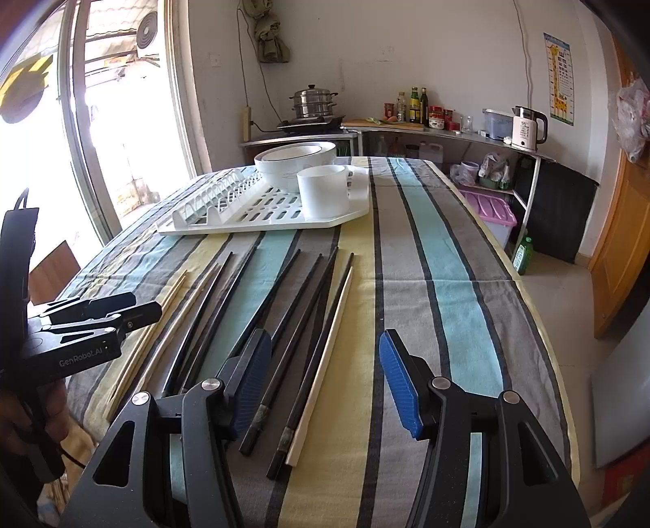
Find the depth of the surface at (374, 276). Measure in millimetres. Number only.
248
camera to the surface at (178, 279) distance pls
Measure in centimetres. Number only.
26.6
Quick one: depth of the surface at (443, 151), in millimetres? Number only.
1325
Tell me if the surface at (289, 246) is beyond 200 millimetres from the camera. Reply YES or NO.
YES
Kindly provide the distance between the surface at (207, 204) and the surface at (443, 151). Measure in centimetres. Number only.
147.4
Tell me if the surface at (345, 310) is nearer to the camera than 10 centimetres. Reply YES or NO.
NO
